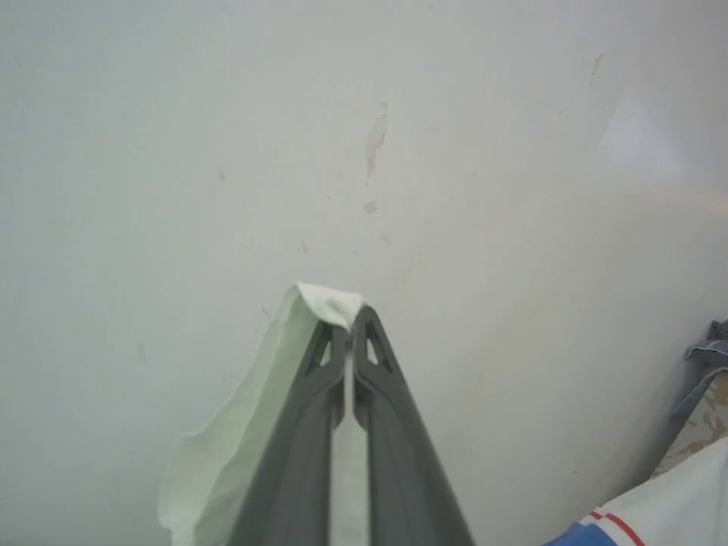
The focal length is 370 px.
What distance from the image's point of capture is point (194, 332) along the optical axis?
0.45 metres

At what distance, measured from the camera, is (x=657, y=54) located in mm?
513

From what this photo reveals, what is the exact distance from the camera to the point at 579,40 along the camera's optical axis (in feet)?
1.51

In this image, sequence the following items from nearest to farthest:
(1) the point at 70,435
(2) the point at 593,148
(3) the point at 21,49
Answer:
(3) the point at 21,49 < (1) the point at 70,435 < (2) the point at 593,148

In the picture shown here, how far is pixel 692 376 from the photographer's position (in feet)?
2.62

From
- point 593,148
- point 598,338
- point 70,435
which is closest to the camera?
point 70,435

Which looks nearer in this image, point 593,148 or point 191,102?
point 191,102

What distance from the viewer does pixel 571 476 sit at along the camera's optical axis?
75.8cm

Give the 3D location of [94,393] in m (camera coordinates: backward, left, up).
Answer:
(-0.431, 0.317, -0.143)

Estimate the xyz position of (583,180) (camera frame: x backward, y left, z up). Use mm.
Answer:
(-561, -333, 141)

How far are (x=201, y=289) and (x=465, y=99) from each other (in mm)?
404

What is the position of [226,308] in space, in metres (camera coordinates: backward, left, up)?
(-0.451, 0.167, -0.043)

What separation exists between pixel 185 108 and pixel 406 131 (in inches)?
9.93

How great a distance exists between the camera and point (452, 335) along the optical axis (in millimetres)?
565

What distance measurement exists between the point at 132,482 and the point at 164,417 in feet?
0.30

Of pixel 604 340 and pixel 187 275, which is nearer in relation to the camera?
pixel 187 275

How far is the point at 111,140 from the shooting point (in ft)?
1.21

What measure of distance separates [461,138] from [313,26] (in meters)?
0.22

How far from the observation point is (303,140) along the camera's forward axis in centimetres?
42.5

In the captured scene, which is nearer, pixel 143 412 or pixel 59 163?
pixel 59 163

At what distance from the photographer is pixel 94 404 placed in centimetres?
43.4

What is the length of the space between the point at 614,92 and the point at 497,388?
1.566ft

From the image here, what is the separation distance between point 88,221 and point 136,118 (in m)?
0.12
